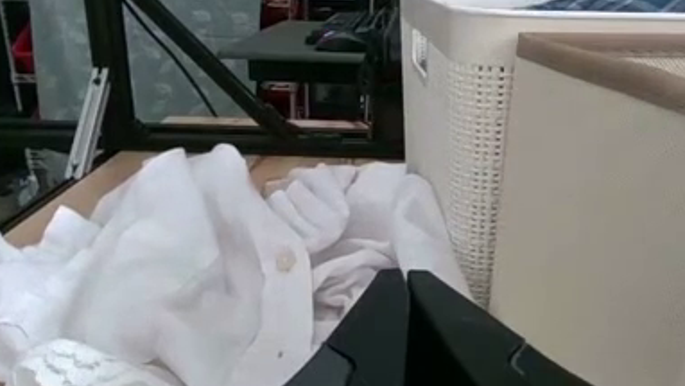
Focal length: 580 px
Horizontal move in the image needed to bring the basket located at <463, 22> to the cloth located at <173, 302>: left.
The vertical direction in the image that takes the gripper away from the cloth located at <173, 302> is up.
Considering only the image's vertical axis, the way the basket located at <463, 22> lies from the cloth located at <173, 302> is up.
